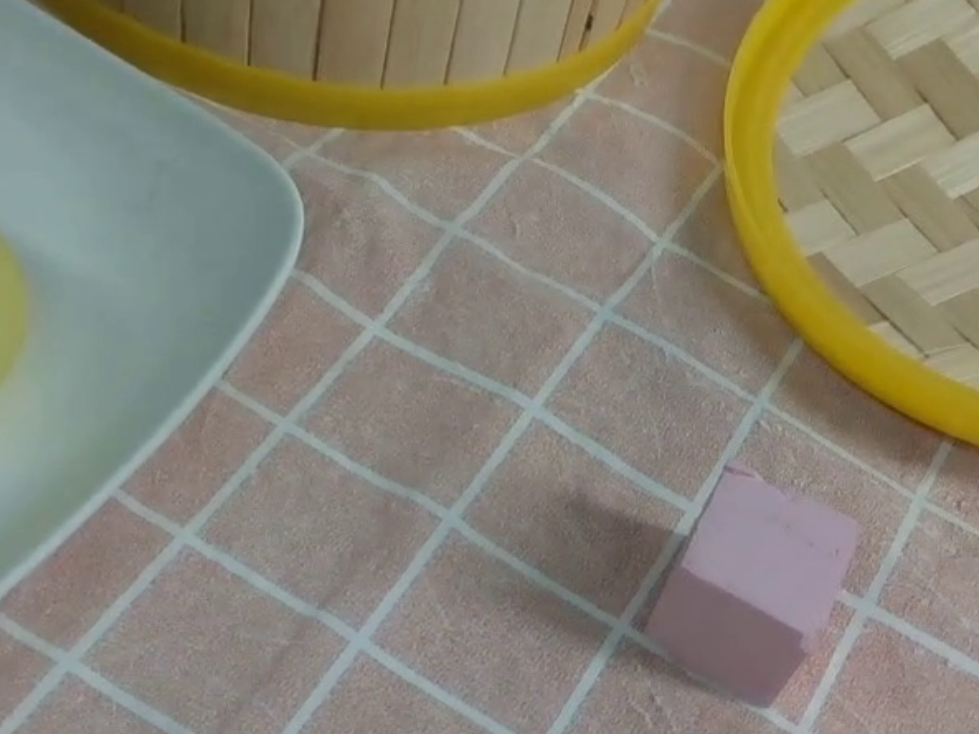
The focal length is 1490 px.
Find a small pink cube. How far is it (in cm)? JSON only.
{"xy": [740, 616], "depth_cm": 32.5}
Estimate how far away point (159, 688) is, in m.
0.322
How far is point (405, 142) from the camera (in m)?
0.432
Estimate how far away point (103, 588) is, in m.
0.333
